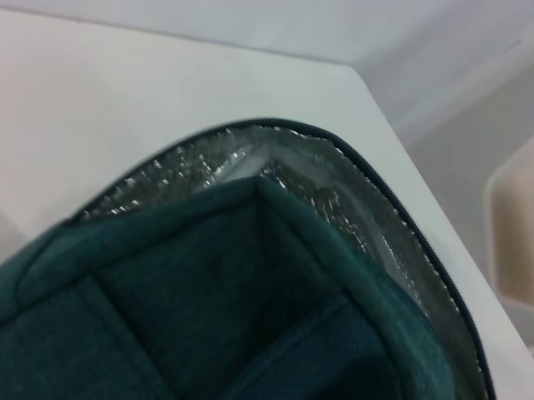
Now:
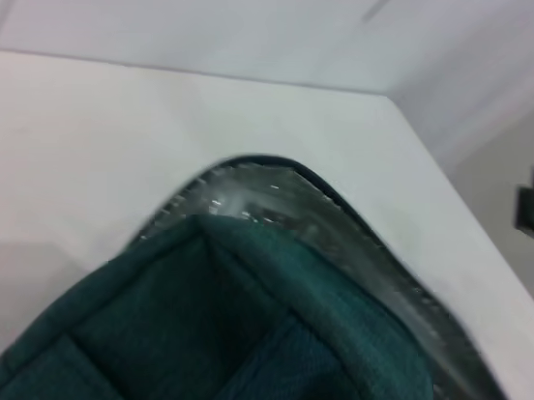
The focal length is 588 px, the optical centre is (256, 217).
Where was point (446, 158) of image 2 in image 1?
[408, 134]
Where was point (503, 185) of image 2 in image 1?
[462, 164]
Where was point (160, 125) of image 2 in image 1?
[109, 85]
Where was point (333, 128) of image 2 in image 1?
[292, 98]
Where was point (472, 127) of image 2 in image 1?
[435, 104]
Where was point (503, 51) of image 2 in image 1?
[467, 30]
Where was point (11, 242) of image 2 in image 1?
out of view
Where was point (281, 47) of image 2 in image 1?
[240, 12]
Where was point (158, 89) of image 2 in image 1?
[109, 47]
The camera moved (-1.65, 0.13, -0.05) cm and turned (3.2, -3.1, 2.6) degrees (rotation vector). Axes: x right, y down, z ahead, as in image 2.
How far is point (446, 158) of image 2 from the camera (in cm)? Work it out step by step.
Same point in image 1: (408, 134)
Lens distortion: small
Corrected for the turn = (408, 134) rotated by (-3.2, 3.1, -2.6) degrees = (438, 159)
Parallax in x = 438 - 446 = -8 px, too small to triangulate
Depth by eye ≈ 138.7 cm
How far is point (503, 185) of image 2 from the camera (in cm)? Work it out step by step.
Same point in image 1: (462, 164)
Lens distortion: small
Corrected for the turn = (462, 164) rotated by (-3.2, 3.1, -2.6) degrees = (496, 186)
Parallax in x = 496 - 503 = -7 px, too small to triangulate
Depth by eye ≈ 149.9 cm
